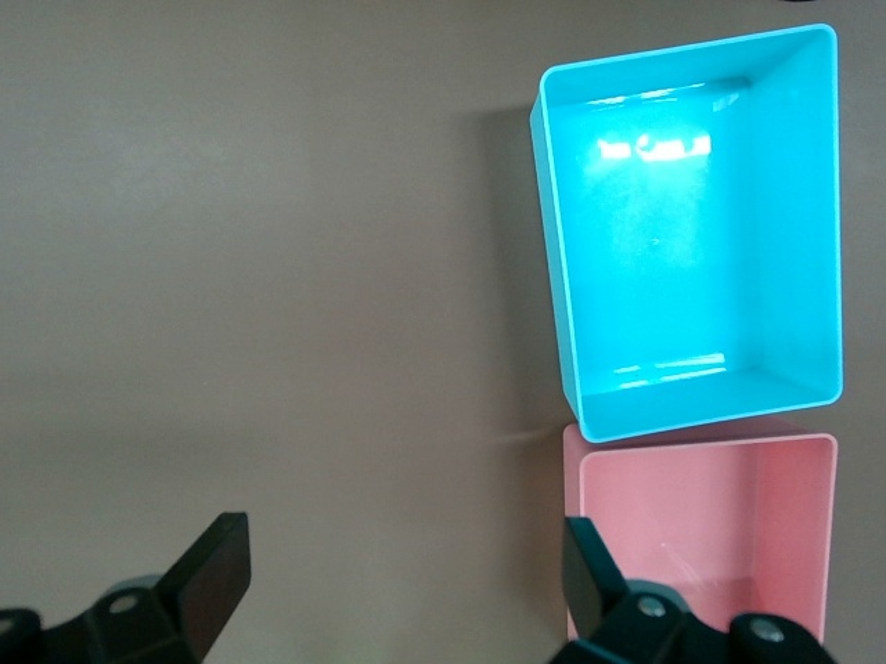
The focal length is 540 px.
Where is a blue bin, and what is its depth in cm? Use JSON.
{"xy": [687, 158], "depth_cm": 53.3}
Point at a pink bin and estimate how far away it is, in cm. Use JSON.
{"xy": [717, 512], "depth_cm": 59.3}
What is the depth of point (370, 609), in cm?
60.1
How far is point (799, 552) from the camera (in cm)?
54.0
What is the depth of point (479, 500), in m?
0.58
